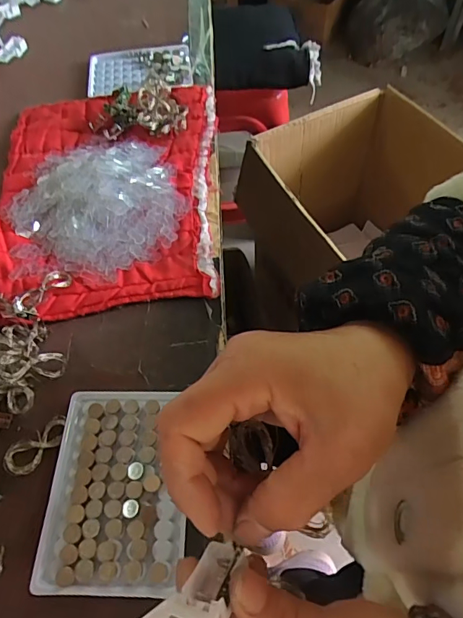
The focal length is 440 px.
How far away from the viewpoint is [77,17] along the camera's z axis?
0.677 metres

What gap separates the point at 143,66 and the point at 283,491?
57.5 cm

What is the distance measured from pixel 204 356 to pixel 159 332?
0.153ft

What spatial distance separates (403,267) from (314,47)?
2.926 feet

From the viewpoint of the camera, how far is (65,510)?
11.54 inches

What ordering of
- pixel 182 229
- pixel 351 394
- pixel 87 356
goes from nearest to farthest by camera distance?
pixel 351 394 < pixel 87 356 < pixel 182 229

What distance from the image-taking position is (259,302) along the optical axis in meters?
1.056

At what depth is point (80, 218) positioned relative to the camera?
0.422 meters

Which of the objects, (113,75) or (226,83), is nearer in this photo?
(113,75)

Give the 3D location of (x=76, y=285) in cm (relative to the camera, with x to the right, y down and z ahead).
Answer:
(-13.9, -2.1, 39.5)

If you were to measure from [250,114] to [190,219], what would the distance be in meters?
0.694

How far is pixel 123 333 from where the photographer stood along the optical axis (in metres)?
0.377

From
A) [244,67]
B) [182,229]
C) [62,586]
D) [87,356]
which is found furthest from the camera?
[244,67]

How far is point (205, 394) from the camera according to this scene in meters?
0.169

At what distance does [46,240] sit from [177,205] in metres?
0.130

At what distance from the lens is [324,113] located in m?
0.847

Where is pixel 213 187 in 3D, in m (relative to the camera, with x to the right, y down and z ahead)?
(-0.019, -0.126, 0.458)

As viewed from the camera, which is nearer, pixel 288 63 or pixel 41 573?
pixel 41 573

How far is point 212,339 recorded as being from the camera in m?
0.369

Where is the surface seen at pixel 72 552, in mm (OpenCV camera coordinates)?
(-100, 154, 279)

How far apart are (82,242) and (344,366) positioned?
30.8 centimetres

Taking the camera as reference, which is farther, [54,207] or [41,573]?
[54,207]

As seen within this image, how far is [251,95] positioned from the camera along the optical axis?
0.959 meters
